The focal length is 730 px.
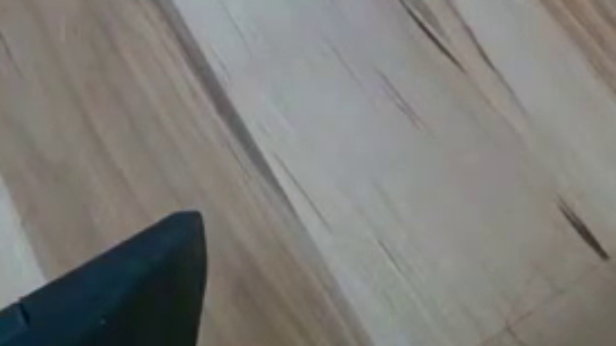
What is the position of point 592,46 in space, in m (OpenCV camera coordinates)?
(0.049, -0.022, 0.120)

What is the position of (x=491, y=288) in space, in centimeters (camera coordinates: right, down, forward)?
(2.9, 1.8, 11.5)

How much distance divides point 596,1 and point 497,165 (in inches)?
1.34

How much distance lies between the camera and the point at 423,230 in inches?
4.73

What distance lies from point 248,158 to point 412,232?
3.2cm

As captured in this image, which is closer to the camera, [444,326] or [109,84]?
[444,326]

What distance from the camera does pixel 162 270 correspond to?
87mm

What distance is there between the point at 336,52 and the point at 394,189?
0.091 ft

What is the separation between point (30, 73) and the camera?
146mm

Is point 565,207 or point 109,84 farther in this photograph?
point 109,84

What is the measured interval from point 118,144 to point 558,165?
0.08m

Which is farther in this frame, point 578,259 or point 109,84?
point 109,84

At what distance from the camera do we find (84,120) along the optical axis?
14.1 centimetres

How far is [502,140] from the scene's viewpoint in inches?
4.72

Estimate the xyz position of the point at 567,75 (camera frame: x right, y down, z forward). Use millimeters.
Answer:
(44, -17, 120)

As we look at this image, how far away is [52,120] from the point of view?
14.3 centimetres

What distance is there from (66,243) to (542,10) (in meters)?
0.09

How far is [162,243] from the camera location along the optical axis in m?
0.09

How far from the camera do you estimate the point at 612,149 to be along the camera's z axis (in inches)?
4.53

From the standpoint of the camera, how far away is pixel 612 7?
0.394 feet
